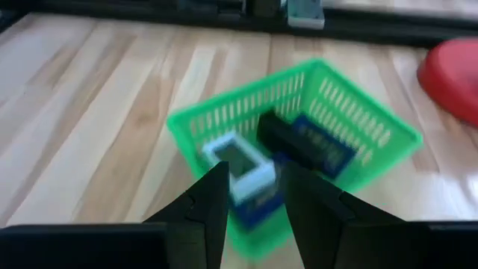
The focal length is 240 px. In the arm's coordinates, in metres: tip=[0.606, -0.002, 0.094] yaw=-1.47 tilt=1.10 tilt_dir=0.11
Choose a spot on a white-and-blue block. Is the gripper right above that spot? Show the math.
White-and-blue block: pixel (238, 166)
Going straight down, the gripper lands at: (254, 242)
Offset right in the image ≈ -0.011 m
Offset up in the image ≈ 0.046 m
Image right, in the arm's axes = (cos(yaw), sin(yaw)) = (cos(-1.47), sin(-1.47)) = (0.101, -0.995)
Image up, in the arm's axes = (-sin(yaw), cos(yaw)) = (0.995, 0.101)
Move = offset right · image right + offset up · image up = -0.011 · (0.101, -0.995) + 0.046 · (0.995, 0.101) = (0.045, 0.016) m
New position = tip + move = (0.606, -0.002) + (0.045, 0.016) = (0.651, 0.014) m
Length of the move = √(0.045² + 0.016²) = 0.048 m
Lined up (within 0.02 m)? 0.048 ≥ 0.02, so no
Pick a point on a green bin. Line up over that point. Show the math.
Green bin: pixel (351, 138)
Going straight down, the gripper lands at: (254, 242)
Offset right in the image ≈ 0.089 m
Offset up in the image ≈ 0.083 m
Image right, in the arm's axes = (cos(yaw), sin(yaw)) = (cos(-1.47), sin(-1.47)) = (0.101, -0.995)
Image up, in the arm's axes = (-sin(yaw), cos(yaw)) = (0.995, 0.101)
Move = offset right · image right + offset up · image up = 0.089 · (0.101, -0.995) + 0.083 · (0.995, 0.101) = (0.092, -0.080) m
New position = tip + move = (0.606, -0.002) + (0.092, -0.080) = (0.698, -0.082) m
Length of the move = √(0.092² + (-0.080)²) = 0.122 m
Already lined up (within 0.02 m)? 0.122 ≥ 0.02, so no
